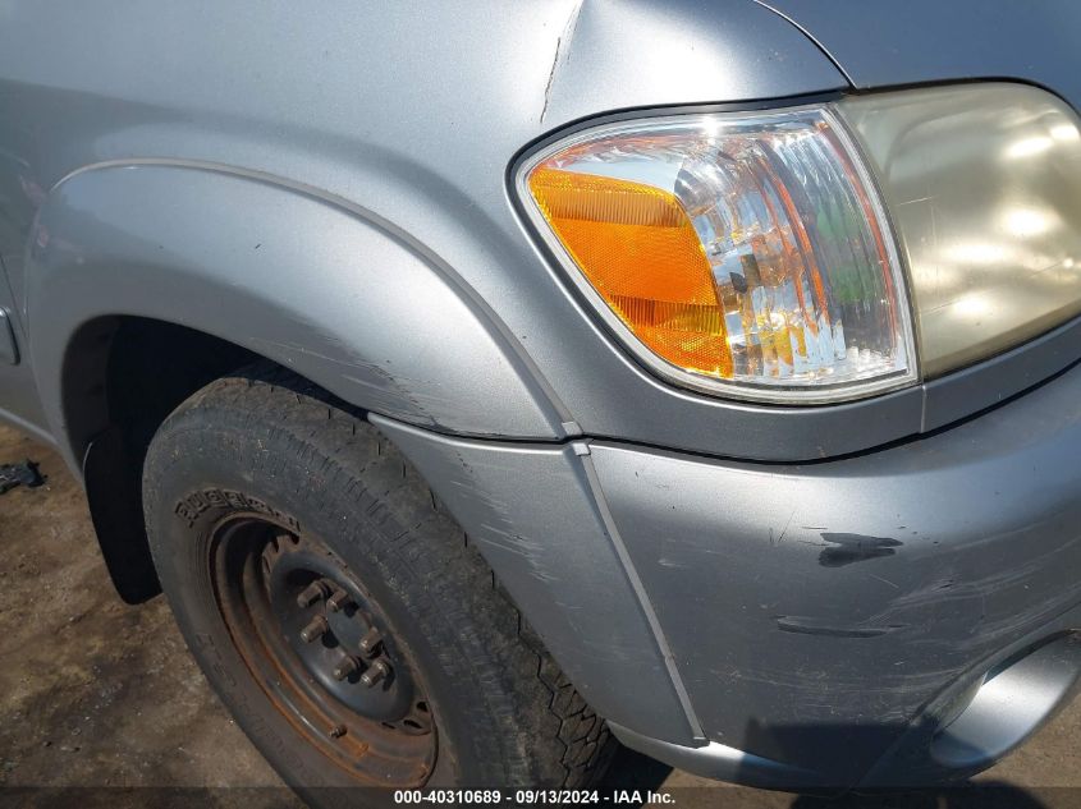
### Depth reading at the clear headlight lens at (733,251)? [metres] Round it.
1.5 m

### I need the length of the rusty wheel rim at (323,651). [metres] Round it.
0.4 m

### Estimate the distance from the camera to the fender flare. [metres] Round it.
1.6 m

### Estimate how far from the lens the rusty wheel rim at (323,651) is. [metres] Round it.
2.2 m

### More than 0.6 m wide: is that true of the clear headlight lens at (733,251)? Yes or no?
no

### Figure out the length of the black tire. [metres] Round it.
0.7 m

